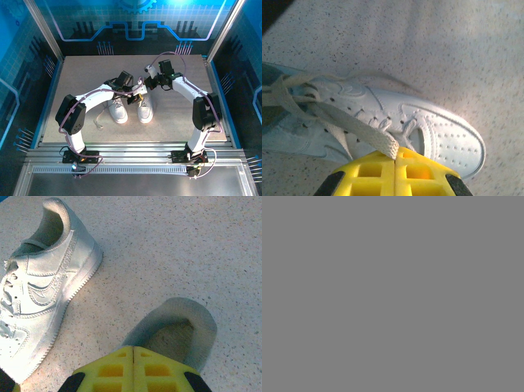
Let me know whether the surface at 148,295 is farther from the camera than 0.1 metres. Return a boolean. True
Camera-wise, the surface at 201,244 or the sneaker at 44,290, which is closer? sneaker at 44,290
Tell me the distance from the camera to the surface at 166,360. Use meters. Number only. 0.072
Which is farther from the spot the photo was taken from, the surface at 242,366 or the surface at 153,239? surface at 153,239
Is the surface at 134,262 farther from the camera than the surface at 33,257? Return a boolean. True
